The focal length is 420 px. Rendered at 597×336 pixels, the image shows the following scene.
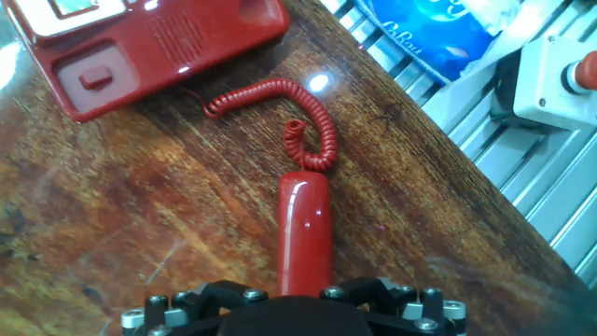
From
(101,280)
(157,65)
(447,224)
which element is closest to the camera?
(157,65)

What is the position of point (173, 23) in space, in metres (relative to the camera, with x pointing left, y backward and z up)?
(0.106, -0.348, 0.115)

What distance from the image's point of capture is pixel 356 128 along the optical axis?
0.41 metres

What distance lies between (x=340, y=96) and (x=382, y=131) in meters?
0.05

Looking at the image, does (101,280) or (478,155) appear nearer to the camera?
(101,280)

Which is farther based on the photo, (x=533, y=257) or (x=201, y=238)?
(x=533, y=257)

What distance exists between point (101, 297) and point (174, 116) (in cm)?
16.8

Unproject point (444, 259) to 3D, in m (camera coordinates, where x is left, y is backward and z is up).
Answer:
(-0.140, -0.413, -0.094)

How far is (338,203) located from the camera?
0.40 meters

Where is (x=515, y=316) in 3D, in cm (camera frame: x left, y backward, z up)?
(-21.3, -42.0, -15.2)

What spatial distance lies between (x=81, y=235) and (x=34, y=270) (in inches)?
1.82

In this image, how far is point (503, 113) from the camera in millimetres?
416

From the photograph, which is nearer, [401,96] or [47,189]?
[47,189]

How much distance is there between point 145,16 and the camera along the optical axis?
1.120 feet

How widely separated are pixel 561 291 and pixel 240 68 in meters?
0.39

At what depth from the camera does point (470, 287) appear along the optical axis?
41.5 centimetres

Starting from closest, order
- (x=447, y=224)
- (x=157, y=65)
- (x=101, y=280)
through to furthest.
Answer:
(x=157, y=65), (x=101, y=280), (x=447, y=224)

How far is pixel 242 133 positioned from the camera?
392 mm

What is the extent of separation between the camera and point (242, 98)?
382mm

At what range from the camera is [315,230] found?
0.36 metres

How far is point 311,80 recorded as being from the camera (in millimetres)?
407

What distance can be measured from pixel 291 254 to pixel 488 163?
0.744ft

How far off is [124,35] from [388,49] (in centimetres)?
24.6
